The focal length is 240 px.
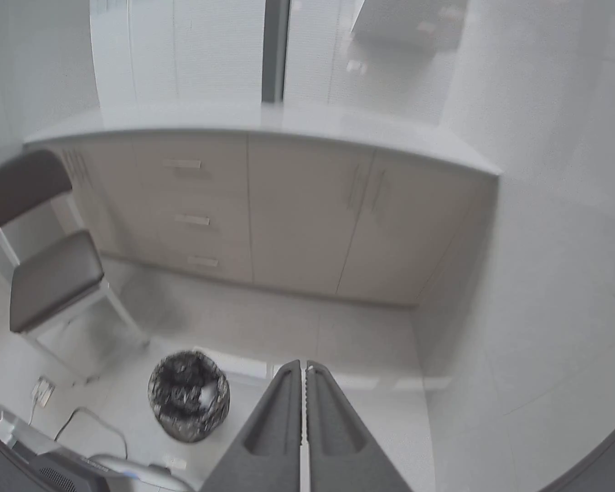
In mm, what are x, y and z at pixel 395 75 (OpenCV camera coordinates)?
(399, -755, 876)

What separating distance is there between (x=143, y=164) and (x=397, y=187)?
88.7 cm

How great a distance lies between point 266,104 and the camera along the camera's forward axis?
0.924 metres

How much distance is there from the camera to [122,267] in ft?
3.789

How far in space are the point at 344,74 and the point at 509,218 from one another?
865 mm

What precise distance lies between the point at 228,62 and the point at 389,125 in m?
0.794

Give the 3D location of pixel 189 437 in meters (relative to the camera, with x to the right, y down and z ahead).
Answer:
(-0.302, 0.503, 0.471)

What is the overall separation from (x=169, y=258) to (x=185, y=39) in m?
1.082

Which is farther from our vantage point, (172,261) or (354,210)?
(172,261)

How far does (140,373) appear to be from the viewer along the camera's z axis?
2.499 feet

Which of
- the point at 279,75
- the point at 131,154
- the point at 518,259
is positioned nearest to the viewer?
the point at 518,259

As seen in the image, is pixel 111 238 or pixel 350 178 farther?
pixel 111 238

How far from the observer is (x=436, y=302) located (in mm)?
920

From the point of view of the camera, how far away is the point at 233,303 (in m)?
1.102

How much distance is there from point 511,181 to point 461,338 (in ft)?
1.769

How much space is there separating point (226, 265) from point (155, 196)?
0.418 meters

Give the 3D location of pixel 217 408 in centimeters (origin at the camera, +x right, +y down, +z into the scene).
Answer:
(-24.1, 44.3, 54.1)

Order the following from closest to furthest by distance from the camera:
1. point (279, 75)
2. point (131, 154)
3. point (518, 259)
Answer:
point (518, 259) → point (131, 154) → point (279, 75)

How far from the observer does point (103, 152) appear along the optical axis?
0.697 metres

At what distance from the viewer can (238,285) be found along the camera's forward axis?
1.189m

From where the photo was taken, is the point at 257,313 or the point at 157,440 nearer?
the point at 157,440

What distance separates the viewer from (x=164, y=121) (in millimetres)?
635

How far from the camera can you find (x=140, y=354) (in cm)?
82.0
